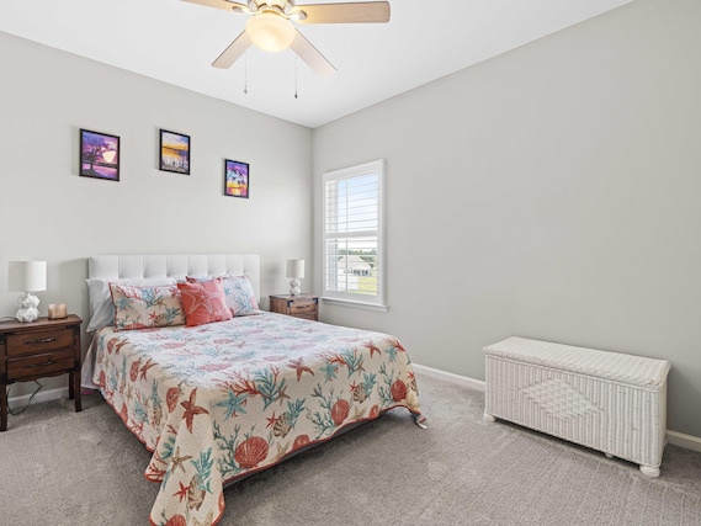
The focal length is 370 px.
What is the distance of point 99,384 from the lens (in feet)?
8.91

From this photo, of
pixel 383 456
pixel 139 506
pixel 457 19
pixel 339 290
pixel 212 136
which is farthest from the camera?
pixel 339 290

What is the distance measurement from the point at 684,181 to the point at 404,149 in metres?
2.16

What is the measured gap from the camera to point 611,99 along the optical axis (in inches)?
102

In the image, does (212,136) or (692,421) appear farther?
(212,136)

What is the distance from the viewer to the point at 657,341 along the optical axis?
2465 mm

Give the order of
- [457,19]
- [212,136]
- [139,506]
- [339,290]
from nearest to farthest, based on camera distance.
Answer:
1. [139,506]
2. [457,19]
3. [212,136]
4. [339,290]

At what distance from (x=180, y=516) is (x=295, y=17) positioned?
7.92 ft

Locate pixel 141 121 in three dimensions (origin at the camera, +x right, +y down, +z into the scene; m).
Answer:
(-1.92, -1.30, 3.34)

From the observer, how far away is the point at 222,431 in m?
1.66

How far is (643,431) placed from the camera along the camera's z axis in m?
2.08

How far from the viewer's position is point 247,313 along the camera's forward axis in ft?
11.3

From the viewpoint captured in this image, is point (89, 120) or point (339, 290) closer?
point (89, 120)

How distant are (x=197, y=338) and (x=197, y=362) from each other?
0.59 m

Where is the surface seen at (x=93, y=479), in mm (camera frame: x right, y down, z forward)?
(-1327, 1115, 1869)

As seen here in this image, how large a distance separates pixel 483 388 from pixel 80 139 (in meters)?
3.96

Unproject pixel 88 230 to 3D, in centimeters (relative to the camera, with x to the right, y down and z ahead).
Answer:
(-221, -27, 306)

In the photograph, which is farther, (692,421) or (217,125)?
(217,125)

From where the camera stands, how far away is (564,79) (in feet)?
9.18

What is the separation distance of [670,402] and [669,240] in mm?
1003

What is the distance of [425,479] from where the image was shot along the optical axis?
1.96m

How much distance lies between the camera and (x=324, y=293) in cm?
469

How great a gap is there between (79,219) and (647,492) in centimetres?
415
